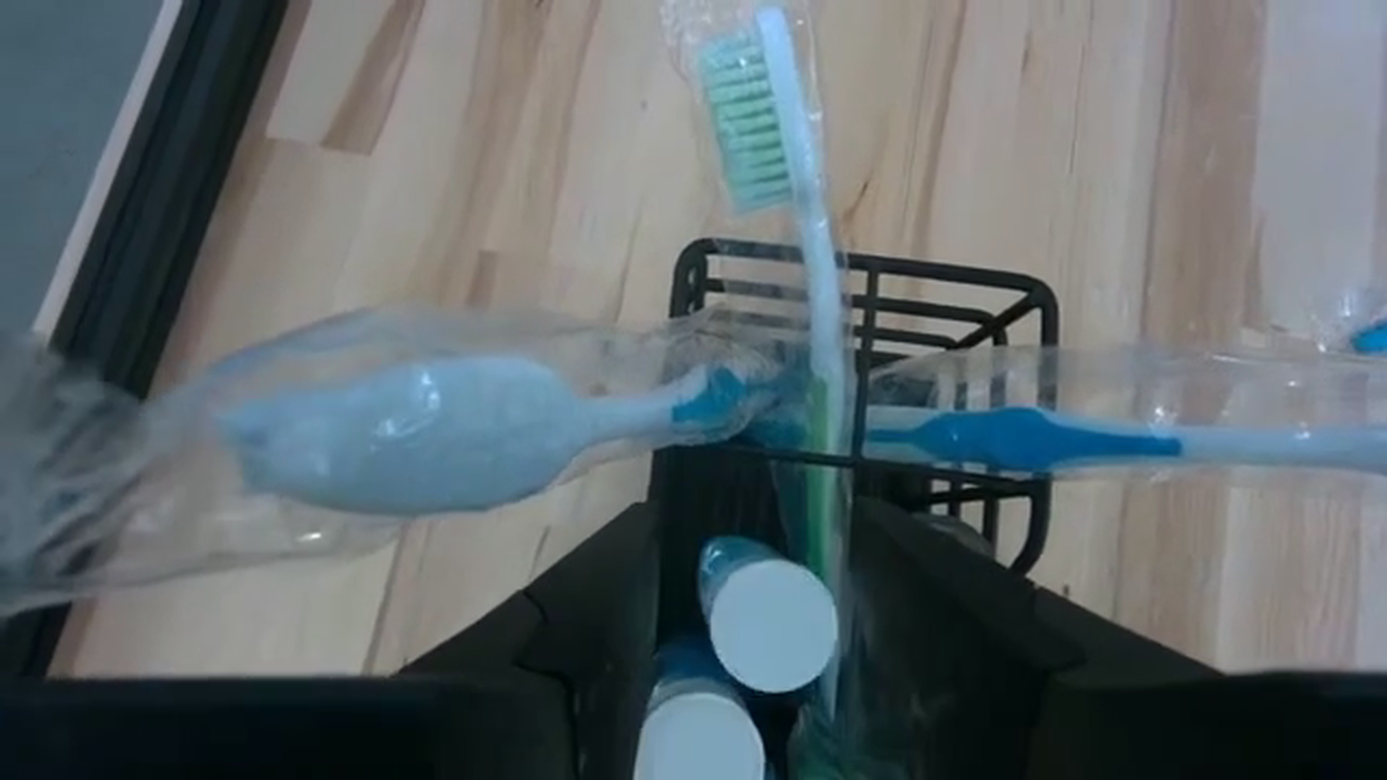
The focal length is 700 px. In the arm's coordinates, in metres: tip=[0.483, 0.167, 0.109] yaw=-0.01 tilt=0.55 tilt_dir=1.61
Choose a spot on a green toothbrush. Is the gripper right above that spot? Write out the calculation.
Green toothbrush: at (822, 287)
Spot straight below the gripper: (741, 531)
Offset right in the image ≈ 0.013 m
Offset up in the image ≈ 0.042 m
Image right, in the arm's axes = (cos(yaw), sin(yaw)) = (cos(-0.01), sin(-0.01)) = (1.000, -0.010)
Image up, in the arm's axes = (-sin(yaw), cos(yaw)) = (0.010, 1.000)
Move = offset right · image right + offset up · image up = 0.013 · (1.000, -0.010) + 0.042 · (0.010, 1.000) = (0.013, 0.042) m
New position = tip + move = (0.483, 0.167) + (0.013, 0.042) = (0.496, 0.209) m
Length of the move = √(0.013² + 0.042²) = 0.044 m
Lined up (within 0.02 m)? 0.044 ≥ 0.02, so no
